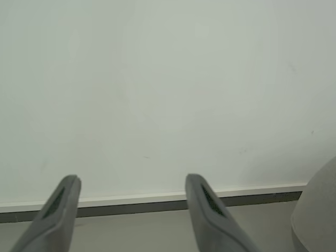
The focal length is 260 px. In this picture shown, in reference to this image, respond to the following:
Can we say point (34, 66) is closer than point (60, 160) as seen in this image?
Yes

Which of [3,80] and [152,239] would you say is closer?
[3,80]

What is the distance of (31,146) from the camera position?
619 millimetres

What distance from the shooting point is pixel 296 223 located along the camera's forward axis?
0.647 m

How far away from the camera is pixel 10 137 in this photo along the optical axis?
1.950ft

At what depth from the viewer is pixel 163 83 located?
65.1cm

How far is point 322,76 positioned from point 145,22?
0.490 metres

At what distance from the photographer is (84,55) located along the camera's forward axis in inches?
22.69

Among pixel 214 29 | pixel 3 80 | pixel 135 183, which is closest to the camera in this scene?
pixel 3 80

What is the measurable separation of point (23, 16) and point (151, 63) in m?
0.284

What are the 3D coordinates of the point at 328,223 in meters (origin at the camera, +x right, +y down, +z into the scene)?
(0.326, 0.199, 0.558)

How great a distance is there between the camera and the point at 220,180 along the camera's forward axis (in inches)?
32.47

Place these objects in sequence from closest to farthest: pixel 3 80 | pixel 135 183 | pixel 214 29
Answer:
pixel 3 80 < pixel 214 29 < pixel 135 183

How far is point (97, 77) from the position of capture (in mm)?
601

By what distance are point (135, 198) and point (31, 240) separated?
0.717 m

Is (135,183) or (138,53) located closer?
(138,53)

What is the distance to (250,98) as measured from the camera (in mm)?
732

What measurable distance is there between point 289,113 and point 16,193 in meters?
0.790

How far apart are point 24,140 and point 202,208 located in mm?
636

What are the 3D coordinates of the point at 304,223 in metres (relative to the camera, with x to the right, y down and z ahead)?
(0.310, 0.224, 0.620)

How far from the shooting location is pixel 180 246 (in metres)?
0.696

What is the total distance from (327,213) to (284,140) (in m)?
0.293

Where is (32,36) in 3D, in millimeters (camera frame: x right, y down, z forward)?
(-279, -187, 532)
